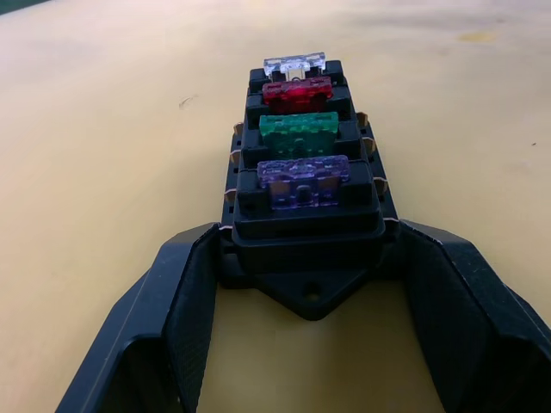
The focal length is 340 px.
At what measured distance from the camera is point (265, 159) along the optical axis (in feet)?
0.341

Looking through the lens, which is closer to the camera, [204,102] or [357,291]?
[357,291]

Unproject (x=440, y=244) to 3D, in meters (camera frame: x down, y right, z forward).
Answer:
(0.008, 0.035, 0.073)

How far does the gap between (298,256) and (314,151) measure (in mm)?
36

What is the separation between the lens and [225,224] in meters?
0.098

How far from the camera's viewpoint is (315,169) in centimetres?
8.7

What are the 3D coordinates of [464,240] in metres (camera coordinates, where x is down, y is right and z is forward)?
(0.008, 0.040, 0.073)

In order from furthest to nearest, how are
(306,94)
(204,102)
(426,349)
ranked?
(204,102) > (306,94) > (426,349)

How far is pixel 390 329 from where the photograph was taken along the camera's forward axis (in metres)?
0.090

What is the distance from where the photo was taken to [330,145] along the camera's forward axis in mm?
103

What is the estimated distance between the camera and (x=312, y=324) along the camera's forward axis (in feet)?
0.300

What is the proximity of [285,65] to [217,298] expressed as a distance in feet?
0.293

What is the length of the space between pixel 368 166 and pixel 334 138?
17 millimetres

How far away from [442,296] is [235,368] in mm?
52

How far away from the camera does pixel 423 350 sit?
0.277 ft

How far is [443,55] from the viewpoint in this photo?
0.633 feet

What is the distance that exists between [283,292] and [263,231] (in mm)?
16

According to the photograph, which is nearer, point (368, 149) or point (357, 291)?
point (357, 291)

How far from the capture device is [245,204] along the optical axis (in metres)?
0.086

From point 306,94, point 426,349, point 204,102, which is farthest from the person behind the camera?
point 204,102

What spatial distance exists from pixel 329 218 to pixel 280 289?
0.83 inches

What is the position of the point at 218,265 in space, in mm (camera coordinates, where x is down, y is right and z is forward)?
(16, -15, 90)
